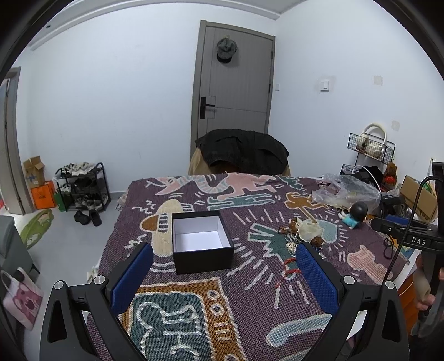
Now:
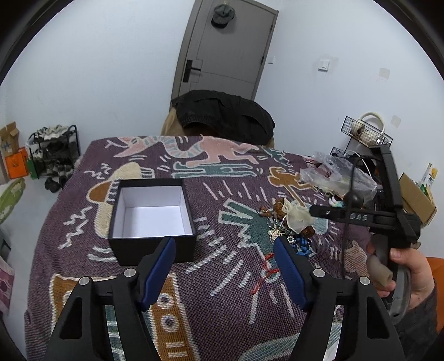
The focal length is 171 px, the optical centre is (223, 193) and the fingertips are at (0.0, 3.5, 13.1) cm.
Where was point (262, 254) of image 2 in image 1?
[282, 261]
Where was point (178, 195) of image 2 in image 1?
[216, 223]
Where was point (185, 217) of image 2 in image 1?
[222, 237]
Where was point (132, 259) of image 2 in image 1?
[188, 268]
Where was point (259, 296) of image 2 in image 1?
[281, 289]
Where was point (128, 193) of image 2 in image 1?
[178, 223]
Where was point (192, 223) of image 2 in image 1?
[230, 240]
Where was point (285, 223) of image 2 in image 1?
[298, 236]
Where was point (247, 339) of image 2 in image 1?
[273, 320]
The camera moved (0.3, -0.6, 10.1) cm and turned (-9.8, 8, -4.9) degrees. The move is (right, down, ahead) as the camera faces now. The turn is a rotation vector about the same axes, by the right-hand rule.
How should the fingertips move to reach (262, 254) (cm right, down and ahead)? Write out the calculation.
Match in image 1: (282, 261)
Lens distortion: too large to triangulate
Estimated depth ≈ 25.4 cm
Right of the camera ≈ 6.2 cm
Down from the camera ≈ 9.8 cm
From the fingertips = (right, down, depth) - fingertips = (6.2, 9.8, 25.4) - (0.0, 3.5, 13.1) = (6.2, 6.3, 12.3) cm
If I closed now, would that point be between the fingertips? no
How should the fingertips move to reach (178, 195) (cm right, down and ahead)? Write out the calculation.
Match in image 1: (216, 223)
Lens distortion: small
Without the rotation = (216, 223) rotated by (9.8, -8, 4.9) degrees = (191, 192)
Disparity in x = 191 - 178 = 13 px
Pixels from centre = 191 - 223 = -32 px
Depth = (focal length · move right - pixels from centre · move ahead) / disparity = (171 · 0.3 - (-32) · 10.1) / 13 = (51.3 - (-323.2)) / 13 = 374.5 / 13 = 28.8 cm
Right of the camera = (x - centre x) · depth / focal length = (178 - 223) · 28.8 / 171 = -7.6 cm
Down from the camera = (y - centre y) · depth / focal length = (195 - 193) · 28.8 / 171 = 0.3 cm
From the fingertips = (right, down, depth) - fingertips = (-7.6, 0.3, 28.8) - (0.0, 3.5, 13.1) = (-7.6, -3.2, 15.7) cm
If I closed now, would that point be between the fingertips? no
